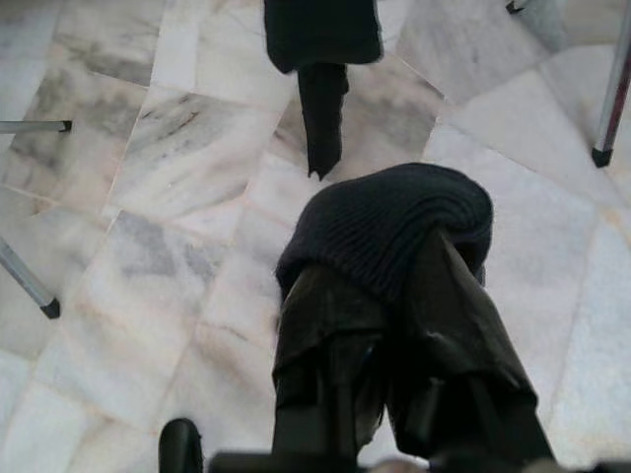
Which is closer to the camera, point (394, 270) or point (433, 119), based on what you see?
point (394, 270)

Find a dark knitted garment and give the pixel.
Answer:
(394, 222)

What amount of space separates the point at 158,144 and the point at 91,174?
0.16 meters

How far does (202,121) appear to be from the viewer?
0.89m

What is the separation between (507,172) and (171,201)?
25.87 inches

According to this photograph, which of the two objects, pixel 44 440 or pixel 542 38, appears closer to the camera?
pixel 44 440

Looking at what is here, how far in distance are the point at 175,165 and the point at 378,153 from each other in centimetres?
42.5

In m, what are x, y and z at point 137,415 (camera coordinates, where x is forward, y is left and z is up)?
(0.696, 0.305, -0.313)

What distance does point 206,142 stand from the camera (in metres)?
0.87

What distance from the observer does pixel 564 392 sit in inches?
24.74

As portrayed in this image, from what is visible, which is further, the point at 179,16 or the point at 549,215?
the point at 179,16

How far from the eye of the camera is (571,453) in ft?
1.98

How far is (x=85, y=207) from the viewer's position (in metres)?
0.86

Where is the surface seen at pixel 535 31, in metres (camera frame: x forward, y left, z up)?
(0.854, -0.466, 0.427)

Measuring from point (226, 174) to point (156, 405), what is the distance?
446mm

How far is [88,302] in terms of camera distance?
2.562 feet

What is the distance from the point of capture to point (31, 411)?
2.383 ft

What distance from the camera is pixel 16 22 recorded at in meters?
1.09
